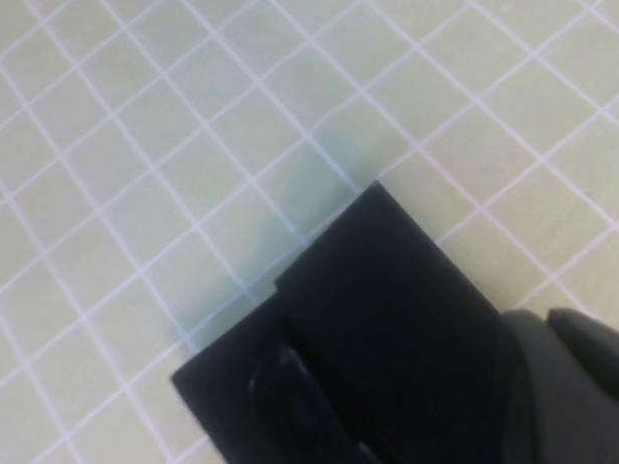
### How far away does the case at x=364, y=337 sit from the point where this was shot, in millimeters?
268 millimeters.

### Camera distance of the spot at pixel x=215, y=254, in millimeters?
335 millimeters.

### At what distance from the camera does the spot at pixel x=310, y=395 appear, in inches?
10 inches.

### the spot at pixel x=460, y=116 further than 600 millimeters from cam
No.

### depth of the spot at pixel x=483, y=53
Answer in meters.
0.34 meters.

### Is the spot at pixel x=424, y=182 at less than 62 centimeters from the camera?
Yes.

